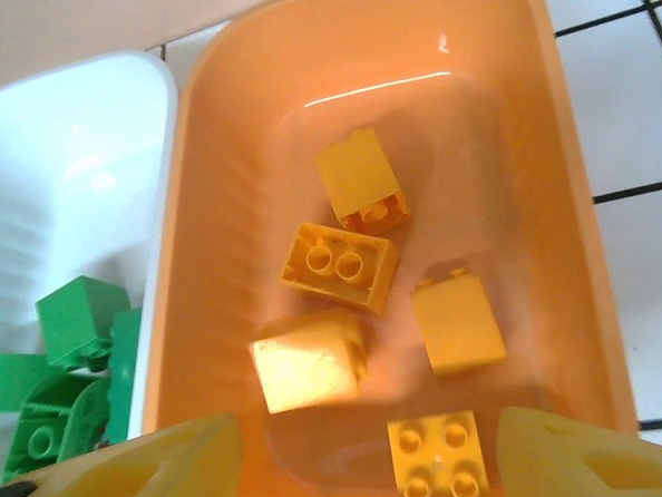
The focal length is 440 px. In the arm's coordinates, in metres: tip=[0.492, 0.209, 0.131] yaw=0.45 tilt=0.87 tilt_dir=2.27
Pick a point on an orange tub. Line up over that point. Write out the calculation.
Orange tub: at (574, 212)
Where the gripper would land: (422, 437)
Offset right in the image ~ 0.059 m
Offset up in the image ~ 0.067 m
Image right, in the arm's axes = (cos(yaw), sin(yaw)) = (cos(0.45), sin(0.45)) = (0.900, 0.435)
Image up, in the arm's axes = (-sin(yaw), cos(yaw)) = (-0.435, 0.900)
Move = offset right * image right + offset up * image up = 0.059 * (0.900, 0.435) + 0.067 * (-0.435, 0.900) = (0.024, 0.086) m
Target = tip + move = (0.492, 0.209) + (0.024, 0.086) = (0.516, 0.295) m
Length of the move = sqrt(0.024**2 + 0.086**2) = 0.089 m
Lined up before moving (within 0.02 m)? 0.089 >= 0.02, so no
